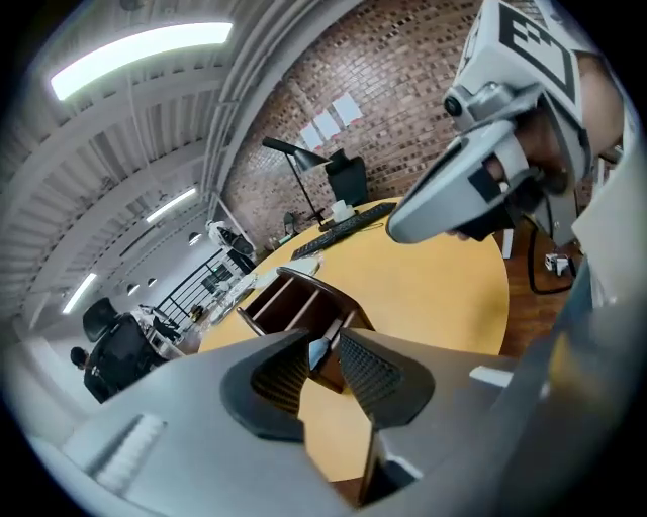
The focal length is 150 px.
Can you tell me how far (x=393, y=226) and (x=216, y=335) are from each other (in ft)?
2.024

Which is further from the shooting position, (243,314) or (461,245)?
(461,245)

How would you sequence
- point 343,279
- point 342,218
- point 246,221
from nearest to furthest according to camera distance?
point 343,279, point 342,218, point 246,221

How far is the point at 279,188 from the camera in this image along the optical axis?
2494mm

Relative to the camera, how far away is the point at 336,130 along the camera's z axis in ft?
4.568

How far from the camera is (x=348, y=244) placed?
487 mm

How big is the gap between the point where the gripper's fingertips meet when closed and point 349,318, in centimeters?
7.8

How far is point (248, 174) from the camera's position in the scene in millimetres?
2727

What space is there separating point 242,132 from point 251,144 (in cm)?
32.1

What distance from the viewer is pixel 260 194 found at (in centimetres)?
292.7

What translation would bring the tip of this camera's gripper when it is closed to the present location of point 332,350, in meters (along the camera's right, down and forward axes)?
(0.002, 0.052, 0.043)

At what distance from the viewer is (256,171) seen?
2531mm

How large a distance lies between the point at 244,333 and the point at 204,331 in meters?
0.334

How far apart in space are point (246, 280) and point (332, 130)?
5.771 ft

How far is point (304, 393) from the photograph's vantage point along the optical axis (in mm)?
173

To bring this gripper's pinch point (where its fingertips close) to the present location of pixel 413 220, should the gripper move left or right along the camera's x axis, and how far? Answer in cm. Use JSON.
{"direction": "right", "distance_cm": 5.2}

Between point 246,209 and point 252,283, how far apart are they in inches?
150.29

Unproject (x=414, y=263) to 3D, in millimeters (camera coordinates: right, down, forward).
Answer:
(179, 13, 272)

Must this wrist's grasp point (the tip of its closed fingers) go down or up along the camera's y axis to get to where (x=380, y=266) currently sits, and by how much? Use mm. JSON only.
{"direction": "up", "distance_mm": 32}

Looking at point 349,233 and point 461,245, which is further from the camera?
point 349,233

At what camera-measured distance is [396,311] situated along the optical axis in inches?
8.40

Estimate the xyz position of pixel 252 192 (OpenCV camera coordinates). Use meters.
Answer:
(-1.559, -1.416, 3.044)

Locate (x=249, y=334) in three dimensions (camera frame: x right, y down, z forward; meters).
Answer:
(-0.196, 0.209, 0.357)

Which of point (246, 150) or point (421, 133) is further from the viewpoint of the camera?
point (246, 150)

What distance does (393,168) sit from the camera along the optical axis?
1.356 m

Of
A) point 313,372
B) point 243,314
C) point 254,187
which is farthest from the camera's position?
point 254,187

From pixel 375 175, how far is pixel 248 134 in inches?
89.18
